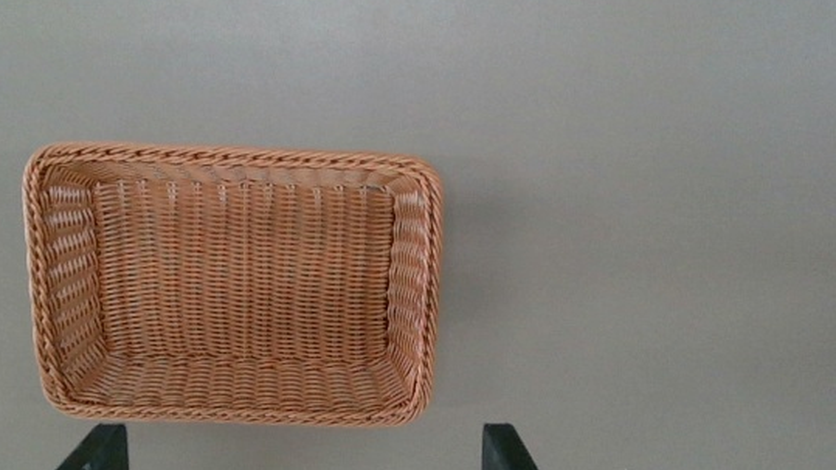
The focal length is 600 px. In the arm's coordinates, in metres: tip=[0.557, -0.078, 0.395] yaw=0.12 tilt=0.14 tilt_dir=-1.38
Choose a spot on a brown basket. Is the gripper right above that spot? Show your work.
Brown basket: at (213, 284)
Spot straight below the gripper: (328, 182)
Error right in the picture ≈ -0.110 m
Error up in the picture ≈ -0.097 m
Picture right, in the arm's axes = (cos(yaw), sin(yaw)) = (cos(0.12), sin(0.12)) = (0.993, 0.120)
Picture up, in the arm's axes = (-sin(yaw), cos(yaw)) = (-0.120, 0.993)
Move = error right · picture right + error up · picture up = -0.110 · (0.993, 0.120) + (-0.097) · (-0.120, 0.993) = (-0.098, -0.110) m
New position = tip + move = (0.557, -0.078) + (-0.098, -0.110) = (0.459, -0.188) m
Length of the move = √((-0.098)² + (-0.110)²) = 0.147 m
Lined up (within 0.02 m)? 0.147 ≥ 0.02, so no
